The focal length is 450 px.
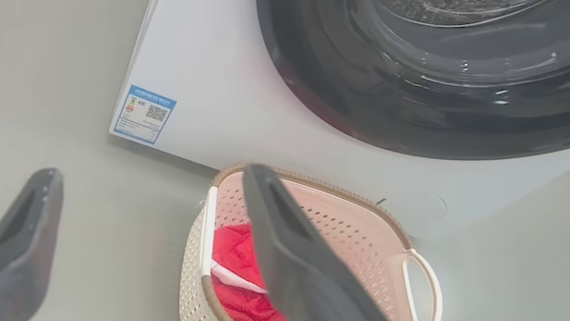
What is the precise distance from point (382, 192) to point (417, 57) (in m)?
0.28

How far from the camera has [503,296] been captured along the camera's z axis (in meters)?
0.98

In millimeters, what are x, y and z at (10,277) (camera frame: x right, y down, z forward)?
(-45, 20, 67)

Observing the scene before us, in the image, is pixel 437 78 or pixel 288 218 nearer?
pixel 288 218

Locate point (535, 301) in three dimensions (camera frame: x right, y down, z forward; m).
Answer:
(0.471, 0.271, 1.018)

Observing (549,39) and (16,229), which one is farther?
(549,39)

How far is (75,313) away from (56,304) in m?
0.03

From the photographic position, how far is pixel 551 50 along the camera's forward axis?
21.54 inches

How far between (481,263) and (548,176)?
0.32 metres

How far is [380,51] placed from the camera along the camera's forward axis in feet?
1.78

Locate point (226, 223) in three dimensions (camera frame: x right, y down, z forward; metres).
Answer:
(-0.088, 0.097, 0.698)

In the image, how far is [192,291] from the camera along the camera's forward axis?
53.4 centimetres

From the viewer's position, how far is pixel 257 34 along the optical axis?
1.747ft

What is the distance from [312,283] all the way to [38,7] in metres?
0.91

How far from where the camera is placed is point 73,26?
80.6cm

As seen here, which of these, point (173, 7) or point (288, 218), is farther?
point (173, 7)

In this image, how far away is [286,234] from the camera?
0.280ft

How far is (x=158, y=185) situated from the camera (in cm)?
70.4

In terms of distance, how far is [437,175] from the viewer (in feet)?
2.45

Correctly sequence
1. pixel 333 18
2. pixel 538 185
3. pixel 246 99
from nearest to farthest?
1. pixel 333 18
2. pixel 246 99
3. pixel 538 185

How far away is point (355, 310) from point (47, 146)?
26.70 inches

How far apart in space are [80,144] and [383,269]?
1.598 feet

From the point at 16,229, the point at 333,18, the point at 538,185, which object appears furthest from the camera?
the point at 538,185
